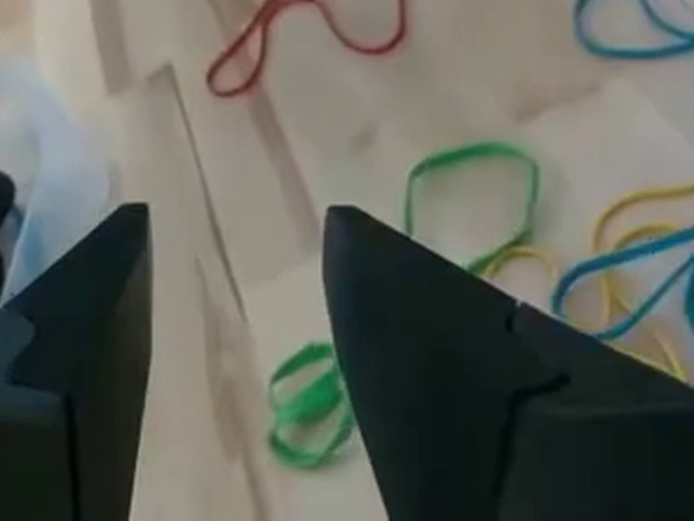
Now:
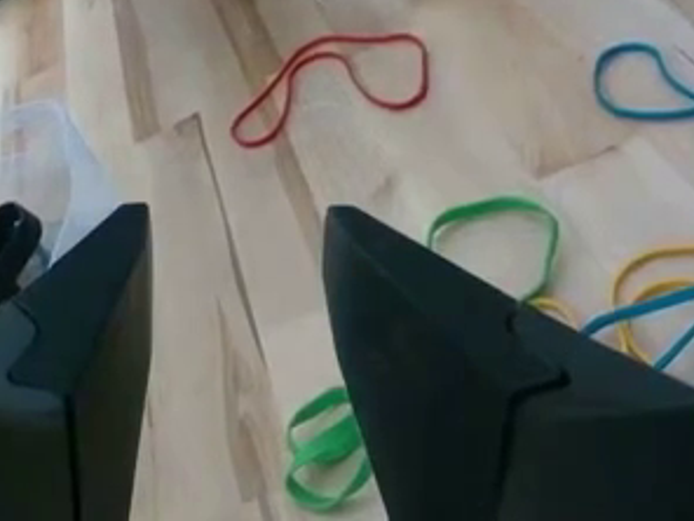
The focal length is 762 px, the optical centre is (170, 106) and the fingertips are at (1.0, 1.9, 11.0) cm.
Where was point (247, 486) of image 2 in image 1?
[230, 445]
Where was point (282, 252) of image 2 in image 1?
[261, 208]
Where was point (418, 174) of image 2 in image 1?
[396, 122]
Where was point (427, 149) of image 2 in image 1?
[406, 94]
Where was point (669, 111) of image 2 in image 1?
[651, 48]
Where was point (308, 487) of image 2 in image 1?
[290, 444]
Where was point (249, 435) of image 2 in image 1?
[232, 393]
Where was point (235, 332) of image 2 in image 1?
[214, 287]
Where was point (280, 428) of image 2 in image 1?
[261, 385]
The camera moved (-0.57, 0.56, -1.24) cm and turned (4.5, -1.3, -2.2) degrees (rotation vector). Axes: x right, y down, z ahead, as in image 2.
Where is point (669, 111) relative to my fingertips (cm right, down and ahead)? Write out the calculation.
Same point in image 1: (651, 48)
Lens distortion: small, but the point shifts too little to triangulate reliably
Depth ≈ 29.9 cm
Right of the camera ≈ 19.8 cm
Down from the camera ≈ 0.2 cm
From the fingertips = (right, down, depth) − fingertips = (19.8, 0.2, 29.9) − (1.0, 1.9, 11.0) = (18.8, -1.7, 18.9) cm
Would closing now pinch that exact spot? no
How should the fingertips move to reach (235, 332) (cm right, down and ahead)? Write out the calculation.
Same point in image 1: (214, 287)
Lens distortion: small
Corrected for the turn = (214, 287) rotated by (-4.5, 1.3, 2.2) degrees = (224, 354)
Shift in y = 354 − 332 = 22 px
Pixels from centre = 354 − 106 = 248 px
Depth = (focal length × move down − pixels from centre × move ahead) / shift = (762 × 0.56 − 248 × (-1.24)) / 22 = (426.72 − (-307.52)) / 22 = 734.24 / 22 = 33.4 cm
Right of the camera = (x − centre x) × depth / focal length = (235 − 170) × 33.4 / 762 = 2.8 cm
Down from the camera = (y − centre y) × depth / focal length = (332 − 106) × 33.4 / 762 = 9.9 cm
From the fingertips = (right, down, depth) − fingertips = (2.8, 9.9, 33.4) − (1.0, 1.9, 11.0) = (1.8, 8.0, 22.4) cm
Would closing now pinch that exact spot? no
